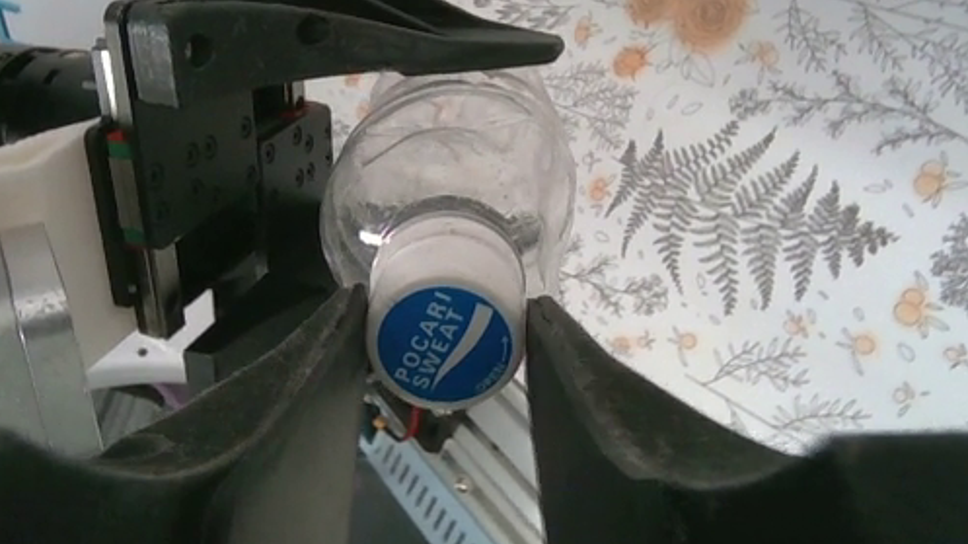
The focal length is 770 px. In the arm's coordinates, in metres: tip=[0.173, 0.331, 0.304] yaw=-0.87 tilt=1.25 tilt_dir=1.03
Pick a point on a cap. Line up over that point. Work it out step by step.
Cap: pixel (446, 287)
Where the gripper would land: (444, 306)
Gap right in the image: about 0.011 m
Gap up in the image: about 0.002 m
Image right, in the arm's axes = (cos(yaw), sin(yaw)) = (cos(-0.87), sin(-0.87)) = (0.645, -0.764)
Image up, in the arm's axes = (-sin(yaw), cos(yaw)) = (0.764, 0.645)
Move = gap right * image right + gap up * image up = 0.011 * (0.645, -0.764) + 0.002 * (0.764, 0.645) = (0.009, -0.007) m
Goal = tip + move = (0.173, 0.331) + (0.009, -0.007) = (0.182, 0.324) m
Distance to move = sqrt(0.009^2 + (-0.007)^2) = 0.011 m
Lined up already (within 0.02 m)? 0.011 < 0.02, so yes
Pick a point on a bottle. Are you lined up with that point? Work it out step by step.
Bottle: pixel (452, 182)
Where the gripper would land: (444, 306)
Gap right in the image: about -0.009 m
Gap up in the image: about 0.030 m
Image right, in the arm's axes = (cos(yaw), sin(yaw)) = (cos(-0.87), sin(-0.87)) = (0.645, -0.764)
Image up, in the arm's axes = (-sin(yaw), cos(yaw)) = (0.764, 0.645)
Move = gap right * image right + gap up * image up = -0.009 * (0.645, -0.764) + 0.030 * (0.764, 0.645) = (0.017, 0.026) m
Goal = tip + move = (0.173, 0.331) + (0.017, 0.026) = (0.190, 0.357) m
Distance to move = sqrt(0.017^2 + 0.026^2) = 0.031 m
Lined up (within 0.02 m)? 0.031 >= 0.02, so no
